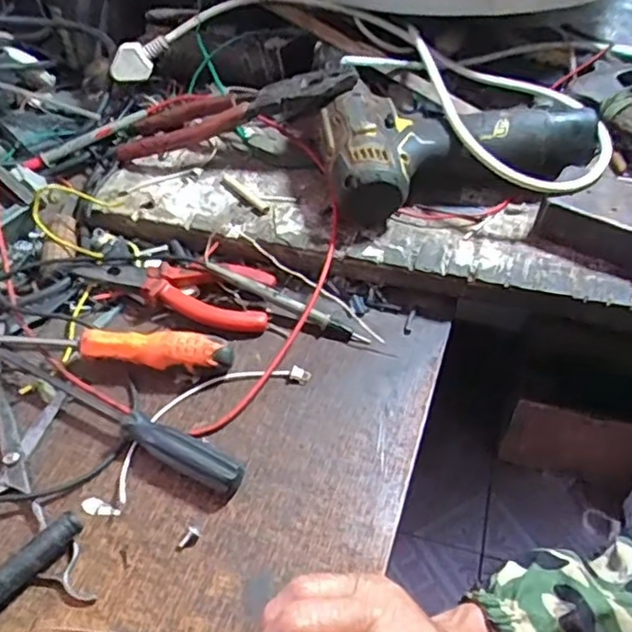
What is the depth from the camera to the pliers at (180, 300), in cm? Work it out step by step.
Edge pixels: (89, 265), (262, 333)
Real size across the line of sight: about 13.2 cm
Size in pixels = sqrt((262 - 89)^2 + (333 - 265)^2) = 186 px
Focal length: about 640 px
Depth = focal length * real size / size in pixels = 640 * 13.2 / 186 = 45.4 cm
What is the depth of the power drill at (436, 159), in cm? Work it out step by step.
Edge pixels: (324, 129), (591, 161)
Real size across the line of sight: about 20.5 cm
Size in pixels = sqrt((591 - 324)^2 + (161 - 129)^2) = 269 px
Depth = focal length * real size / size in pixels = 640 * 20.5 / 269 = 48.8 cm
